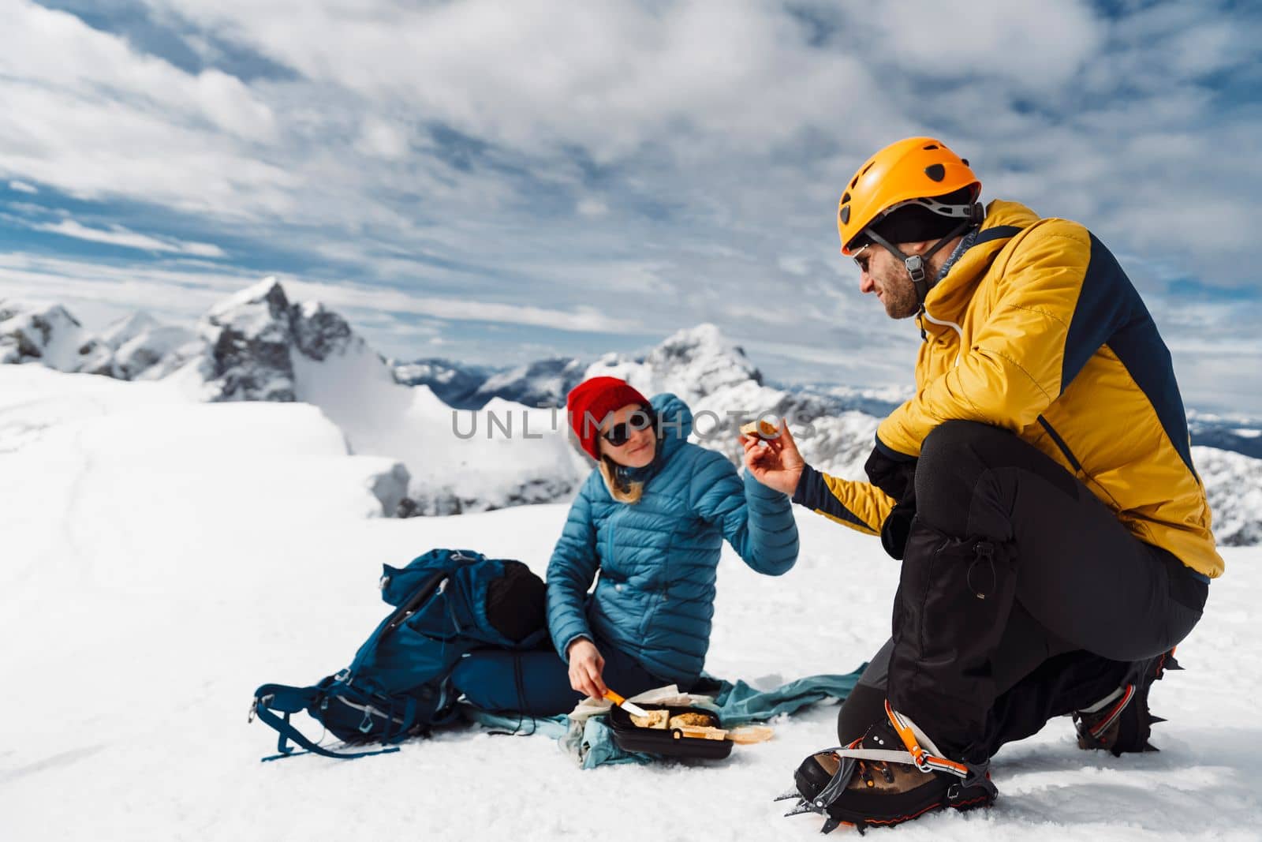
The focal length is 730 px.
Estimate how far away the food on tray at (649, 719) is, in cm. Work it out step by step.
Edges: (629, 719), (669, 719)
True size: about 13.7 cm
Apparent size = 669 - 629 = 40 px
Depth = focal length * true size / apparent size = 730 * 13.7 / 40 = 250.0 cm
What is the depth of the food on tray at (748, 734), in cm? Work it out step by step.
Edges: (728, 736), (774, 732)
True size: about 16.8 cm
Apparent size = sqrt((774 - 728)^2 + (736 - 732)^2) = 46 px
Depth = focal length * true size / apparent size = 730 * 16.8 / 46 = 266.6 cm
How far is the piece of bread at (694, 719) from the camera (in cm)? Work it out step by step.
Edges: (670, 718), (718, 719)
True size: about 16.6 cm
Apparent size = sqrt((718 - 670)^2 + (719 - 718)^2) = 48 px
Depth = focal length * true size / apparent size = 730 * 16.6 / 48 = 252.5 cm
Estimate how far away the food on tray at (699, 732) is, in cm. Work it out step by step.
Edges: (669, 728), (729, 733)
True size: about 20.4 cm
Apparent size = sqrt((729 - 669)^2 + (733 - 728)^2) = 60 px
Depth = focal length * true size / apparent size = 730 * 20.4 / 60 = 248.2 cm
